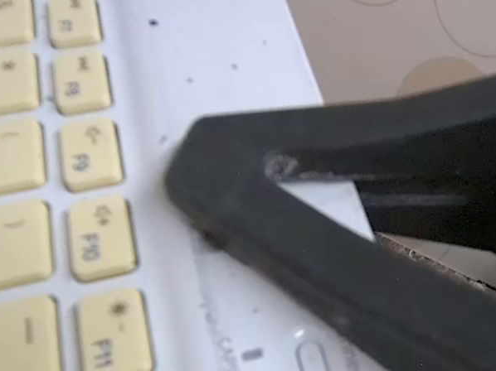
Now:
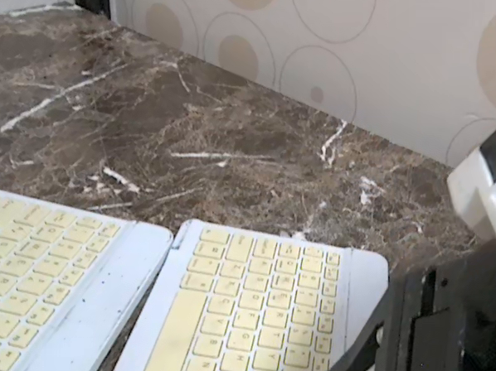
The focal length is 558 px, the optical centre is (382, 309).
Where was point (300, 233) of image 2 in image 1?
hidden
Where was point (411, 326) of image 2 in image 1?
moved
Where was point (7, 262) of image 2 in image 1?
out of view
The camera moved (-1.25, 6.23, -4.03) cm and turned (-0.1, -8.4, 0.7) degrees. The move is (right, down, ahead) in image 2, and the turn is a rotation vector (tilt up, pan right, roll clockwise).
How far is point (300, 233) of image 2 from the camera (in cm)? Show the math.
Same point in image 1: hidden, so can't triangulate
Depth by eye ~ 42.8 cm
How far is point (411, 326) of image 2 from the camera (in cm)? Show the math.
Same point in image 1: it moved, so can't triangulate
Depth by eye ~ 18.4 cm
